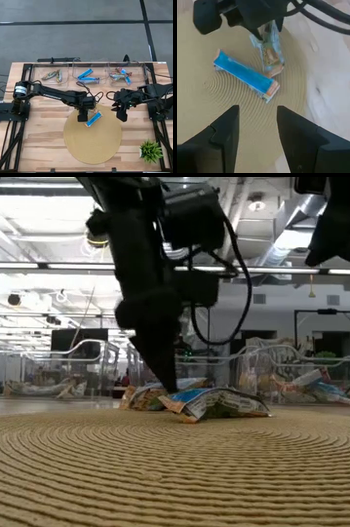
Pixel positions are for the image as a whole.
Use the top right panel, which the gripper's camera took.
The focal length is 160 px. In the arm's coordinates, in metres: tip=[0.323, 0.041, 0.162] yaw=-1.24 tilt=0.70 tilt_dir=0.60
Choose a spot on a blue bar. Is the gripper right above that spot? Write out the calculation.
Blue bar: at (245, 76)
Spot straight below the gripper: (272, 126)
Offset right in the picture ~ -0.042 m
Offset up in the picture ~ 0.085 m
Picture right, in the arm's axes = (cos(yaw), sin(yaw)) = (cos(-1.24), sin(-1.24)) = (0.325, -0.946)
Picture up, in the arm's axes = (-sin(yaw), cos(yaw)) = (0.946, 0.325)
Move = offset right * picture right + offset up * picture up = -0.042 * (0.325, -0.946) + 0.085 * (0.946, 0.325) = (0.067, 0.067) m
Target = tip + move = (0.323, 0.041) + (0.067, 0.067) = (0.390, 0.108) m
Length of the move = sqrt(0.067**2 + 0.067**2) = 0.095 m
Lined up (within 0.02 m)? 0.095 >= 0.02, so no
